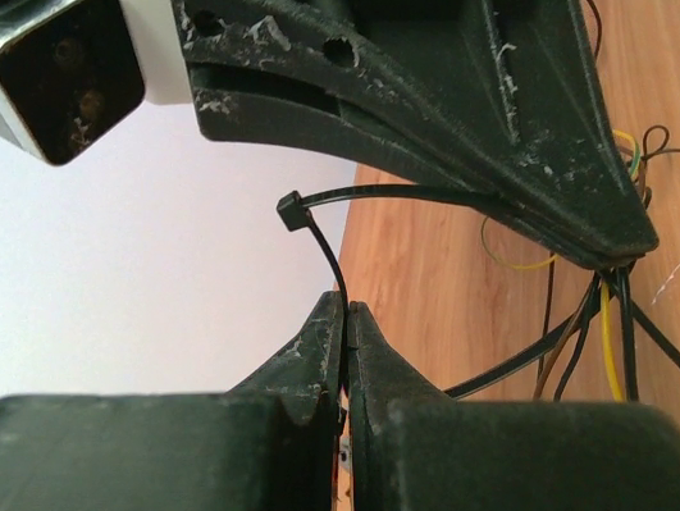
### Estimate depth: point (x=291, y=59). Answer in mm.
around 121mm

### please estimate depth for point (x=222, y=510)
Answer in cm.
around 3.0cm

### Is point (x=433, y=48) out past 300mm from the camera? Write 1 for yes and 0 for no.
0

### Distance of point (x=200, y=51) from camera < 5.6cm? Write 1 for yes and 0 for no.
0

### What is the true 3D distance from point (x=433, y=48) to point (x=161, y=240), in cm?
around 58.7cm

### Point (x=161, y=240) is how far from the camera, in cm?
around 65.4cm

